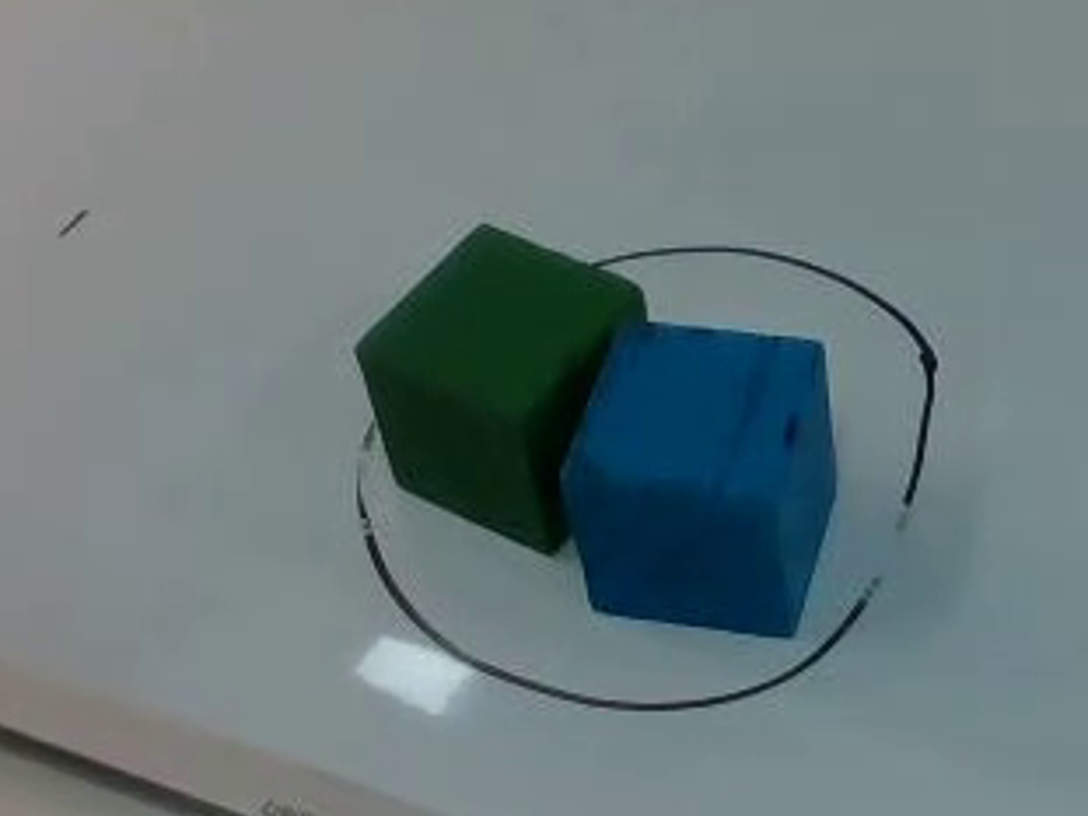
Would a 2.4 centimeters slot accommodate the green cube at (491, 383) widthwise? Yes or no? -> No
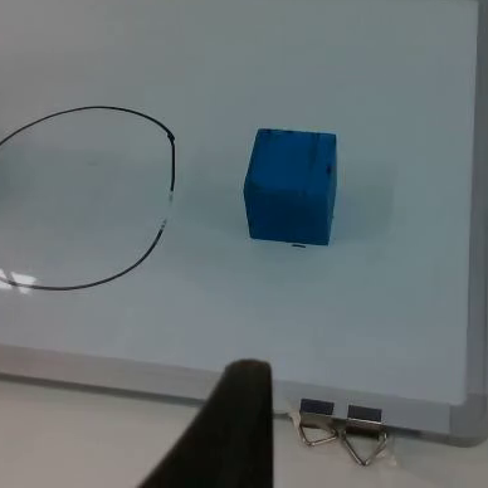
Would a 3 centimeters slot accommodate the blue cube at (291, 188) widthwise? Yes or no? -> No
